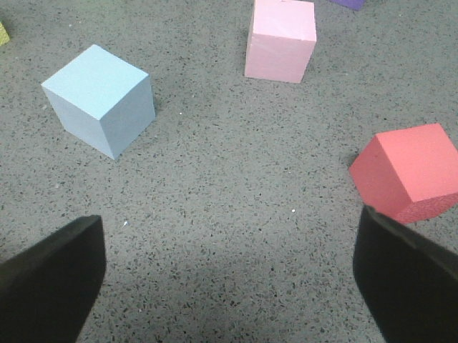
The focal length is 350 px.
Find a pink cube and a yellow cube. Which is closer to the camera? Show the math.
Pink cube: at (404, 174), depth ≈ 26.6 cm
Yellow cube: at (3, 36), depth ≈ 37.4 cm
Comparison: 26.6 < 37.4
Closer to the camera: pink cube
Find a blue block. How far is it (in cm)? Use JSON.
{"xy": [99, 96], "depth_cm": 27.8}
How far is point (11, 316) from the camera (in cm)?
6.3
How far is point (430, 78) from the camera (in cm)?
41.0
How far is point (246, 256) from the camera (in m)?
0.28
